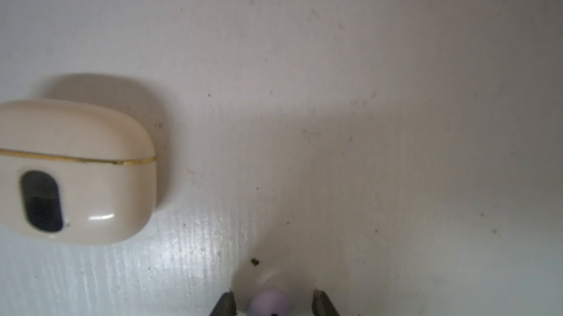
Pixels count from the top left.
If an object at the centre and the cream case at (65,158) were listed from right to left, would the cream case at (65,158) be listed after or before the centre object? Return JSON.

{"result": "after"}

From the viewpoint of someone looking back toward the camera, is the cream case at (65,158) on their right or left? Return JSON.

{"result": "right"}

